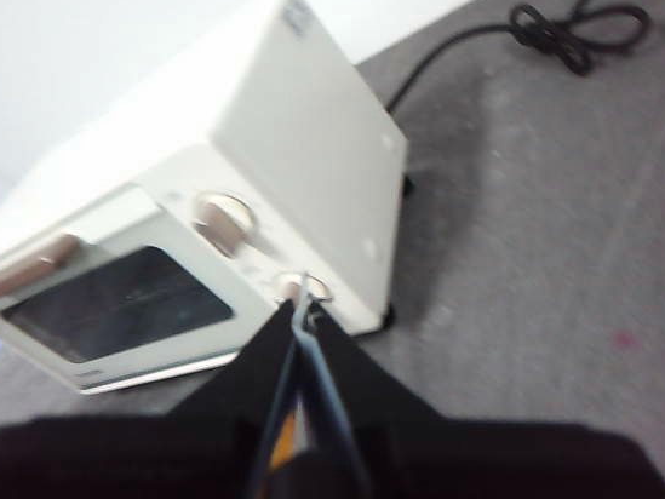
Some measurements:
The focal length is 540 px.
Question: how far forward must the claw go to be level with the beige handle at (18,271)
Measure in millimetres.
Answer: Close to 213 mm.

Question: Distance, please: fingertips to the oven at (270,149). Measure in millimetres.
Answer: Something like 202 mm.

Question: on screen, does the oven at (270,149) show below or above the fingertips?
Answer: In the photo, the oven at (270,149) is above the fingertips.

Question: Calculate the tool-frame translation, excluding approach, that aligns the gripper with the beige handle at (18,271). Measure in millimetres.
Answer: The gripper should go 190 mm to the left and 102 mm down.

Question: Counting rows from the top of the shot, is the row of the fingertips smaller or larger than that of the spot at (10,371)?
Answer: The row number is smaller for the fingertips.

